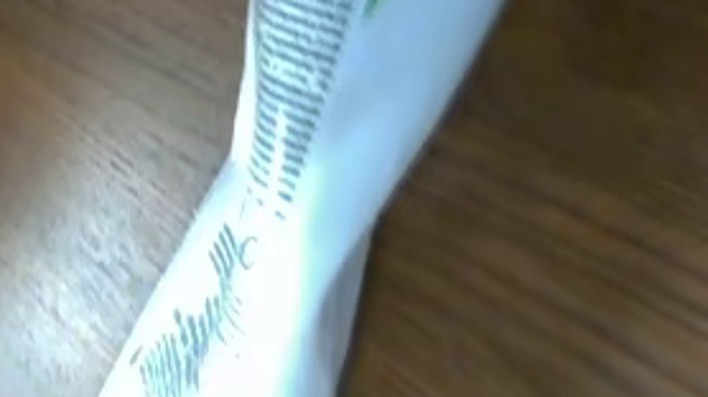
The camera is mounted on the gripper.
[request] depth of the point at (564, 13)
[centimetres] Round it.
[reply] 16 centimetres
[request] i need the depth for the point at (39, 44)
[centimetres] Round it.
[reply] 22 centimetres
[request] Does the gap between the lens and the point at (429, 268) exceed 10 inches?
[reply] no
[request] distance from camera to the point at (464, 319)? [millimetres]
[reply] 169 millimetres
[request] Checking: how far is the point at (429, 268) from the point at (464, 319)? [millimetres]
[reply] 12 millimetres
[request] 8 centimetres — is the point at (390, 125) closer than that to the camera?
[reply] no
